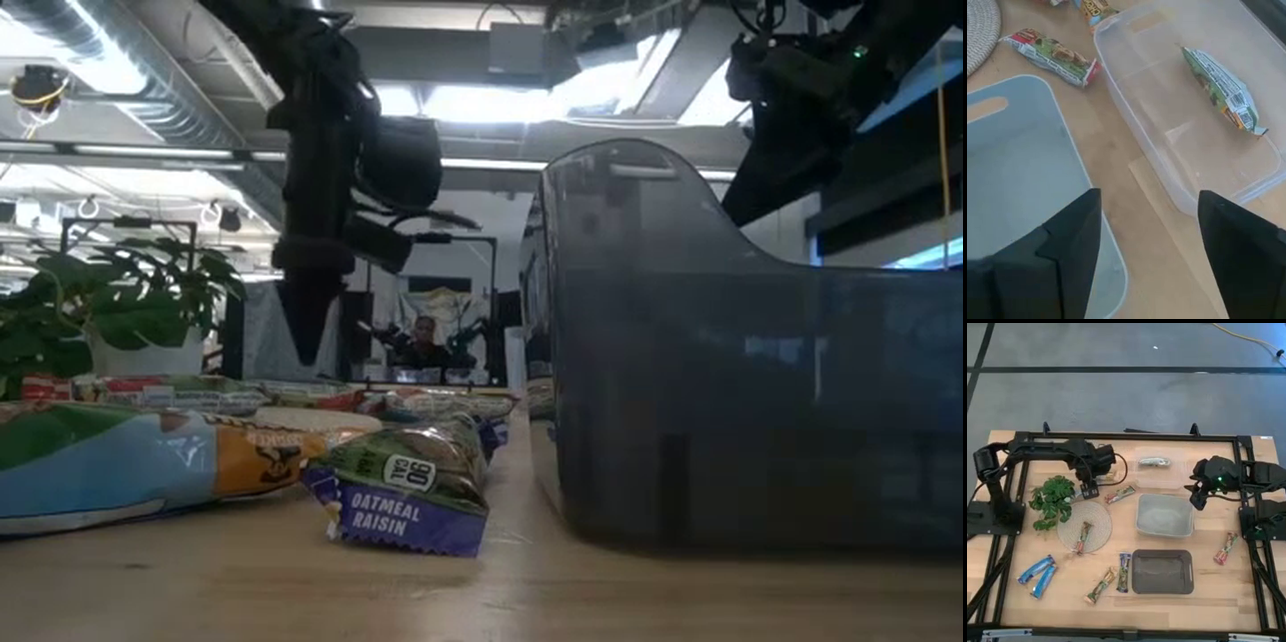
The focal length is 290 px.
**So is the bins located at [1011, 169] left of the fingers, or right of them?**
Going by the photo, left.

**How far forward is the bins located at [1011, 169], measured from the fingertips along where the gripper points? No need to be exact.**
Close to 172 millimeters.

